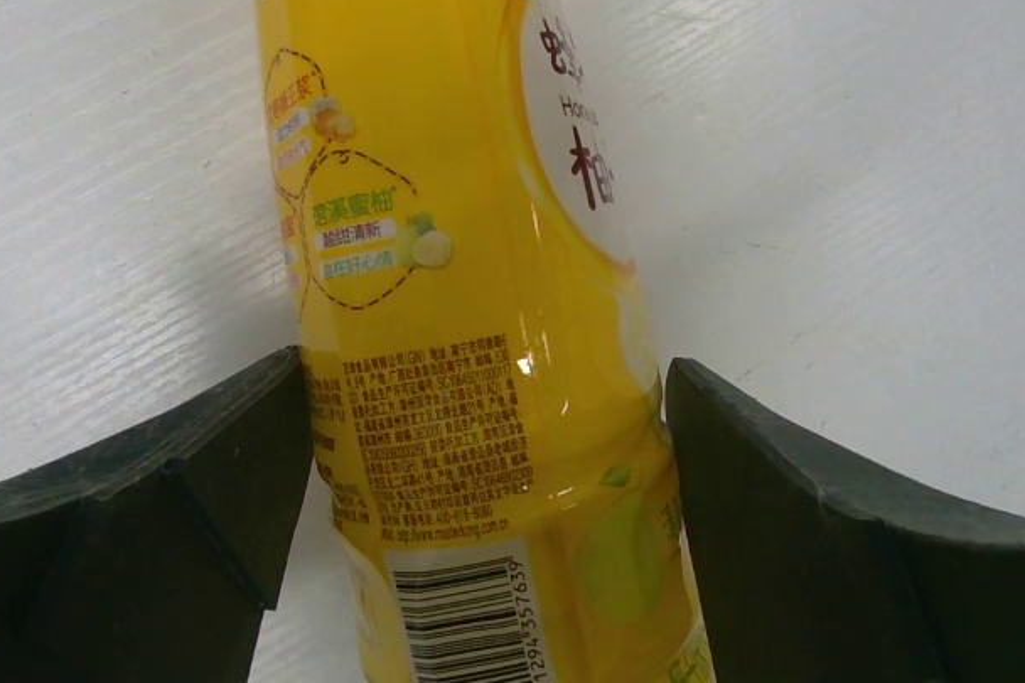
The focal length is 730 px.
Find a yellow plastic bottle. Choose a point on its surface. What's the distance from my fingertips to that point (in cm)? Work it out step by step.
Where the fingertips would meet: pixel (490, 368), depth ~ 14.9 cm
Yellow plastic bottle: pixel (496, 451), depth ~ 10.7 cm
Ahead = object depth - fingertip depth = 10.7 - 14.9 = -4.2 cm
Right of the fingertips ~ 0.2 cm
Down from the fingertips ~ 0.8 cm
Straight-line distance = sqrt(ahead**2 + right**2 + down**2) = sqrt((-4.2)**2 + 0.2**2 + 0.8**2) = 4.3 cm
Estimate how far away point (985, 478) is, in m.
0.207
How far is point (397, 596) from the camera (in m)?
0.110
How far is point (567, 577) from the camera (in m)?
0.108
